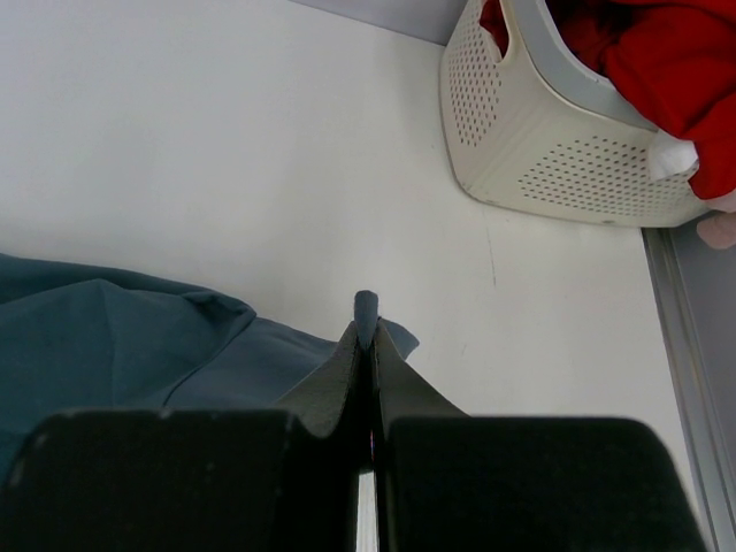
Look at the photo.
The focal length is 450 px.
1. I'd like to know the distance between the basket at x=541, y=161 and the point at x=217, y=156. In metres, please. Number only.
0.310
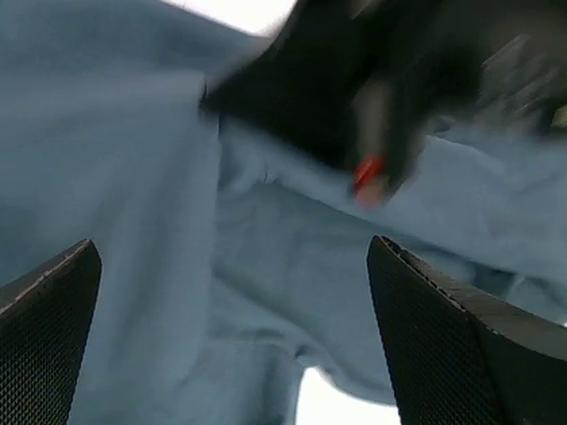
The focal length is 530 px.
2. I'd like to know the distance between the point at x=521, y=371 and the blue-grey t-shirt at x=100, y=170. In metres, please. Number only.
0.312
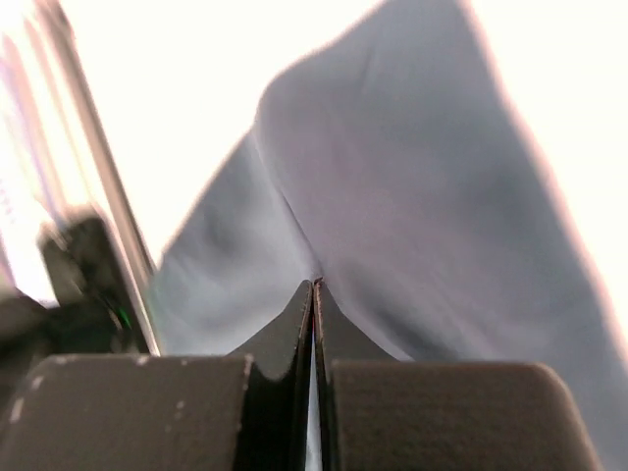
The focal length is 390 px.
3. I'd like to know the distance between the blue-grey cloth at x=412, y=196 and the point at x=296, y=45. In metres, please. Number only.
0.141
